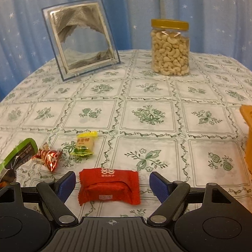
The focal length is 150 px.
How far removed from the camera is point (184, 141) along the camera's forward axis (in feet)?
0.66

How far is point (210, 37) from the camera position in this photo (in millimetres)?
514

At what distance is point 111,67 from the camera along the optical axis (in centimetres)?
42.5

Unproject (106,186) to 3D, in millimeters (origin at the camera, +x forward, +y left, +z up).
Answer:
(136, 18, -56)

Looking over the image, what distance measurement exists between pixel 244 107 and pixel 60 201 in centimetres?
20.4

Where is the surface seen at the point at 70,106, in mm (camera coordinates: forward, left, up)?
(284, 105, 38)

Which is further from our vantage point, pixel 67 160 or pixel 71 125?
pixel 71 125

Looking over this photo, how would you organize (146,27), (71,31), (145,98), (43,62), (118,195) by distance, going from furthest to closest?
(43,62) → (146,27) → (71,31) → (145,98) → (118,195)

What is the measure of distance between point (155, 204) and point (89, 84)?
29.3 cm

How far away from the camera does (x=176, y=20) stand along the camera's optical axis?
0.30 m

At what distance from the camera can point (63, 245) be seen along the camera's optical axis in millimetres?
37

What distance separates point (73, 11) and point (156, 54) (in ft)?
0.80

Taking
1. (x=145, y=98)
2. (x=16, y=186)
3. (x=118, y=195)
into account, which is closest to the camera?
(x=16, y=186)

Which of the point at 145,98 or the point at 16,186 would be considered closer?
the point at 16,186

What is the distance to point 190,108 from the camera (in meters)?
0.25

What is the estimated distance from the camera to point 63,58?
1.117ft

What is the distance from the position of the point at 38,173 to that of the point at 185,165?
0.620 feet

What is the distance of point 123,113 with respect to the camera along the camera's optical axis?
10.03 inches

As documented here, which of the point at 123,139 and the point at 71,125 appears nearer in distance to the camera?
the point at 123,139

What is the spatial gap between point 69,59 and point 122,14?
15.08 inches

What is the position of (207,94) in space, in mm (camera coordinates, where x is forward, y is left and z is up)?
(283, -166, 67)

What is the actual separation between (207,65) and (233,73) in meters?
0.09

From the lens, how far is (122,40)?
608mm
